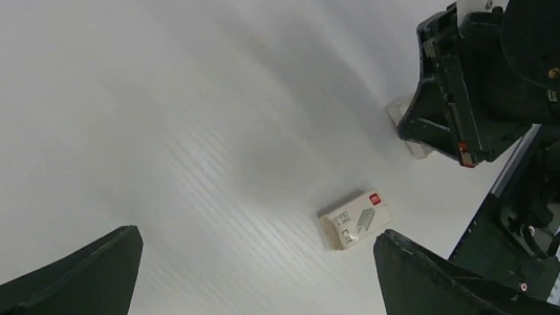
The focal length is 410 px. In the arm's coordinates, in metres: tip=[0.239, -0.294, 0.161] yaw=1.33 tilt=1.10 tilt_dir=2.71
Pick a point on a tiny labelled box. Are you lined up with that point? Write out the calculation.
Tiny labelled box: at (348, 224)
Going straight down, the gripper lands at: (183, 253)
Gap right in the image ≈ 0.124 m
Gap up in the image ≈ 0.024 m
Image right, in the arm's axes = (cos(yaw), sin(yaw)) = (cos(1.33), sin(1.33)) = (0.238, 0.971)
Image up, in the arm's axes = (-sin(yaw), cos(yaw)) = (-0.971, 0.238)
Move = gap right × image right + gap up × image up = 0.124 × (0.238, 0.971) + 0.024 × (-0.971, 0.238) = (0.006, 0.126) m
Target = tip + move = (0.239, -0.294) + (0.006, 0.126) = (0.245, -0.168) m
Distance to move = √(0.006² + 0.126²) = 0.126 m
Lined up (within 0.02 m)? 0.126 ≥ 0.02, so no
